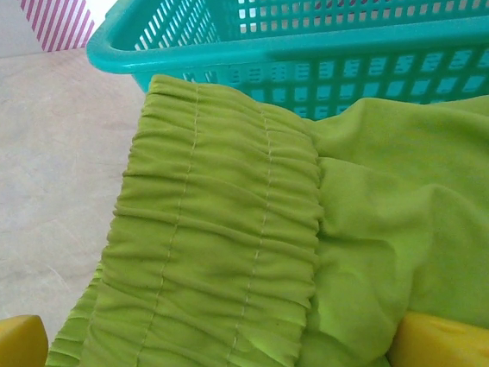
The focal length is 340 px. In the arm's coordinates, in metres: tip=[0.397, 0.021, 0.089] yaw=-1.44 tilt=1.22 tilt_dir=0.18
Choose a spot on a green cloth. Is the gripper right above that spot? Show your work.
Green cloth: pixel (206, 313)
Spot straight below the gripper: (214, 332)
Gap right in the picture ≈ 0.001 m
Gap up in the picture ≈ -0.005 m, after correcting for the viewing angle (in raw pixels, the point is above the landing spot)
Picture right, in the arm's axes = (cos(yaw), sin(yaw)) = (cos(-1.44), sin(-1.44)) = (0.130, -0.991)
Picture up, in the arm's axes = (-sin(yaw), cos(yaw)) = (0.991, 0.130)
Move = gap right * picture right + gap up * picture up = 0.001 * (0.130, -0.991) + (-0.005) * (0.991, 0.130) = (-0.005, -0.002) m
Goal = tip + move = (0.397, 0.021) + (-0.005, -0.002) = (0.392, 0.019) m
Distance to move = sqrt((-0.005)^2 + (-0.002)^2) = 0.005 m
Lined up (within 0.02 m)? 0.005 < 0.02, so yes
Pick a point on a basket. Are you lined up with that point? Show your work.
Basket: pixel (308, 55)
Spot straight below the gripper: (214, 332)
Gap right in the picture ≈ 0.040 m
Gap up in the picture ≈ 0.083 m
Picture right, in the arm's axes = (cos(yaw), sin(yaw)) = (cos(-1.44), sin(-1.44)) = (0.130, -0.991)
Picture up, in the arm's axes = (-sin(yaw), cos(yaw)) = (0.991, 0.130)
Move = gap right * picture right + gap up * picture up = 0.040 * (0.130, -0.991) + 0.083 * (0.991, 0.130) = (0.087, -0.029) m
Goal = tip + move = (0.397, 0.021) + (0.087, -0.029) = (0.484, -0.008) m
Distance to move = sqrt(0.087^2 + (-0.029)^2) = 0.092 m
Lined up (within 0.02 m)? 0.092 >= 0.02, so no
